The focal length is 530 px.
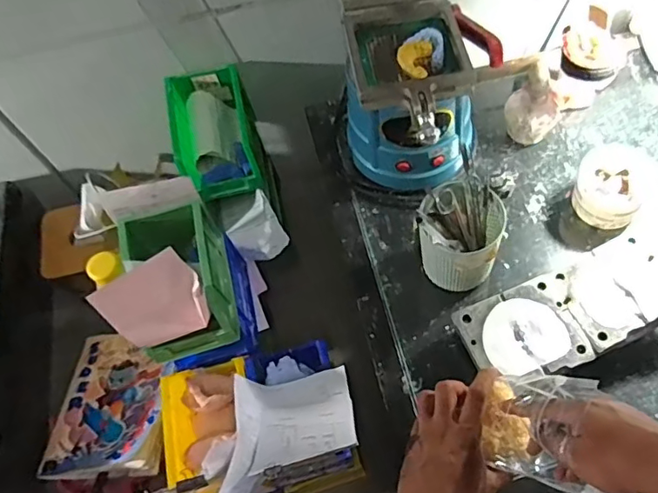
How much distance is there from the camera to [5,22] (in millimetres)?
834

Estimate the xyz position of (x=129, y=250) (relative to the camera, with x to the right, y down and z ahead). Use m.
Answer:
(-0.233, 0.009, 0.690)

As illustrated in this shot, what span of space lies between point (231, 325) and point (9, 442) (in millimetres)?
429

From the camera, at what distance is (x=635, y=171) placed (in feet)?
2.216

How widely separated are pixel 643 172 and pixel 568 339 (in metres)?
0.288

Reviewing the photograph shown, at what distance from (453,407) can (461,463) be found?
0.056m

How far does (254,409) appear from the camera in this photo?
610 mm

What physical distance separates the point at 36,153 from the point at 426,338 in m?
0.653

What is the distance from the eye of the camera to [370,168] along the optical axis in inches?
28.68

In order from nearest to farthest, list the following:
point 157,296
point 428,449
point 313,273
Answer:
point 428,449, point 157,296, point 313,273

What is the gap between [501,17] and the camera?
0.845 metres

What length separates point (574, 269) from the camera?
0.597 metres

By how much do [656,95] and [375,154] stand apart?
0.449 meters

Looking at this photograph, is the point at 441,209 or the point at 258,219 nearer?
the point at 441,209

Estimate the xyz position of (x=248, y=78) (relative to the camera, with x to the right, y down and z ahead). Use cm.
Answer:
(-12.1, -26.9, 92.7)

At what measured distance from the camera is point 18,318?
919 mm

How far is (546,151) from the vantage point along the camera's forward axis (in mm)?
735

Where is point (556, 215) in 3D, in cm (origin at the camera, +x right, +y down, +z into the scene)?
(30.9, -4.2, 68.1)

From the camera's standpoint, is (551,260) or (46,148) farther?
(46,148)

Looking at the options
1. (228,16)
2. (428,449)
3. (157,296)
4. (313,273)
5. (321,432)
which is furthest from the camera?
(313,273)

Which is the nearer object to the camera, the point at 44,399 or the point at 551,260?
the point at 551,260

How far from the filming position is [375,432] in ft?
2.575

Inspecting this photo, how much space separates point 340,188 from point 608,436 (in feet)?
1.623
